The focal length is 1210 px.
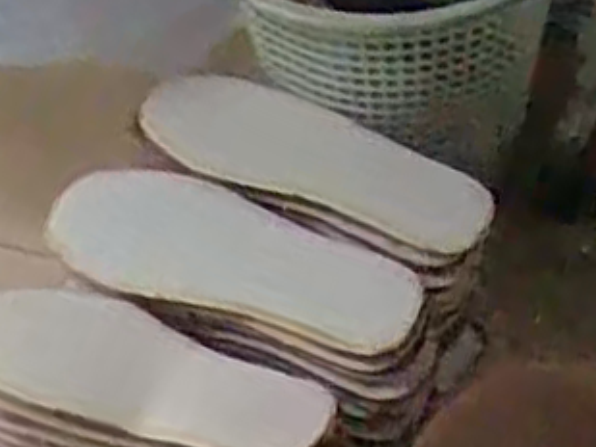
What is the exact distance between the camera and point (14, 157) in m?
0.955

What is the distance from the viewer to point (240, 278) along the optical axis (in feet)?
2.470

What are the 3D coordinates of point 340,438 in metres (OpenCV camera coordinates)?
(0.023, 0.112, 0.644)

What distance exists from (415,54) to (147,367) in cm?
25.5

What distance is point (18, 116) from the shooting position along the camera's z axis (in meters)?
0.962

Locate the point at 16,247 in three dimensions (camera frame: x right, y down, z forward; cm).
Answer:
(-21.5, 1.8, 94.5)

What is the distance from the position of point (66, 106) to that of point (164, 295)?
24.0 centimetres

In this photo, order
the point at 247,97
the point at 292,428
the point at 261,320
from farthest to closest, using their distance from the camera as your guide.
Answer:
1. the point at 247,97
2. the point at 261,320
3. the point at 292,428

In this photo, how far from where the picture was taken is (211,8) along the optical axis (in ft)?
2.664

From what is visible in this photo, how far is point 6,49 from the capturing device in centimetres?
75.5

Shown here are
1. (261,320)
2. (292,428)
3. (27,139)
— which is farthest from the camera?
(27,139)

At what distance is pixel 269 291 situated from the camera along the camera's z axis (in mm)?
748

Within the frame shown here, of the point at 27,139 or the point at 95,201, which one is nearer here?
the point at 95,201

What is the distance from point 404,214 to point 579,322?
176mm

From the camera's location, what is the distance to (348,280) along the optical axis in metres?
0.749

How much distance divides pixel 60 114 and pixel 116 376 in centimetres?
30.1

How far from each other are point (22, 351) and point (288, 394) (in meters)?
0.160

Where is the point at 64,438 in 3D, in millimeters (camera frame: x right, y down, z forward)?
(-135, 124, 724)

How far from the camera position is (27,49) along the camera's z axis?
0.773m

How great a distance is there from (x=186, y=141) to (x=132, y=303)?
0.393 feet

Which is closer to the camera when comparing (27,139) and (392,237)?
(392,237)

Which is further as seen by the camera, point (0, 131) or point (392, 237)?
point (0, 131)

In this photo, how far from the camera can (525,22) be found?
0.741 meters
